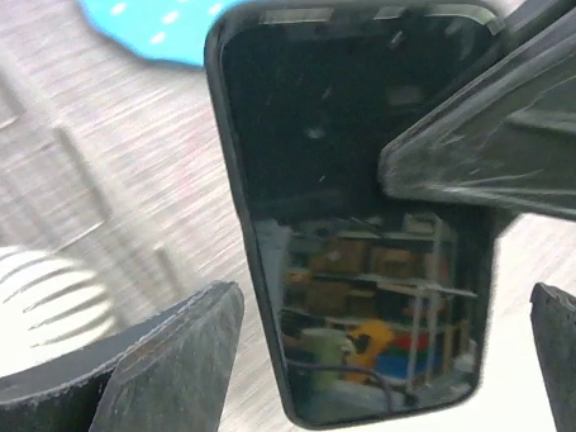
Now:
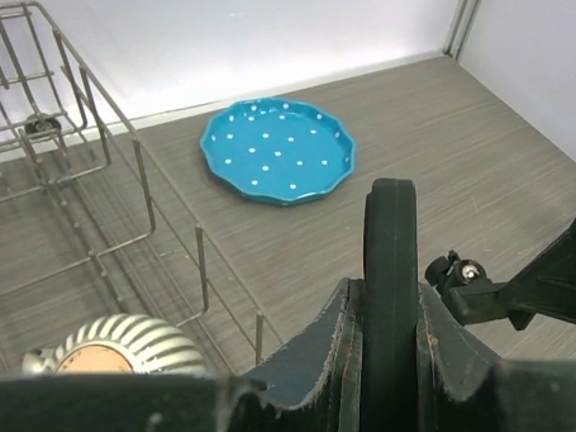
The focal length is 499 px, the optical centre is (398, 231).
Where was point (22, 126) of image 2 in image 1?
out of view
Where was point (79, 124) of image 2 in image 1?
out of view
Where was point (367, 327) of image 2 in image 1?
on the gripper
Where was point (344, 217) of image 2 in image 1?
hidden
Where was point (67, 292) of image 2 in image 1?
out of view
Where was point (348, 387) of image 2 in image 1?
on the gripper
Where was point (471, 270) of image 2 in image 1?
moved
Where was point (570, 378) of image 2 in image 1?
on the gripper
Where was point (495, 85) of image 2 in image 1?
out of view
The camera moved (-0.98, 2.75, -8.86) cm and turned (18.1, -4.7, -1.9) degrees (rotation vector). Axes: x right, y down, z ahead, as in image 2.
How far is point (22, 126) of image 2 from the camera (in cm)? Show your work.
Same point in image 1: out of view, so can't triangulate
Estimated depth: about 56.8 cm
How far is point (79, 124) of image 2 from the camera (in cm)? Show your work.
Same point in image 1: out of view, so can't triangulate
Estimated depth: about 62.4 cm
